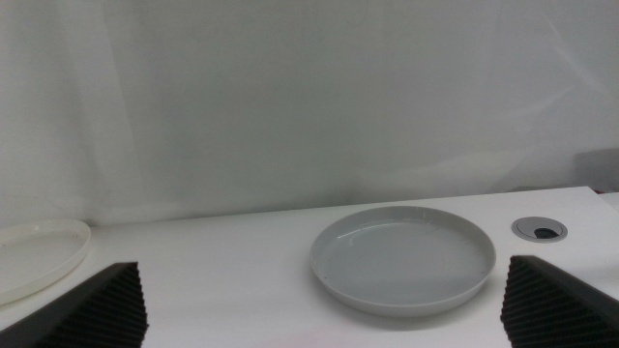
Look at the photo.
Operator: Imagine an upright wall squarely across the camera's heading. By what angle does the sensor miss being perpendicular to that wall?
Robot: 69°
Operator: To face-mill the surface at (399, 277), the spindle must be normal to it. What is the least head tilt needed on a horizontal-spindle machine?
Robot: 88°
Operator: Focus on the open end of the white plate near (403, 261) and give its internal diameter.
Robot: 18 centimeters
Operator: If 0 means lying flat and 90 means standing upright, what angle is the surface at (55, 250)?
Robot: 2°
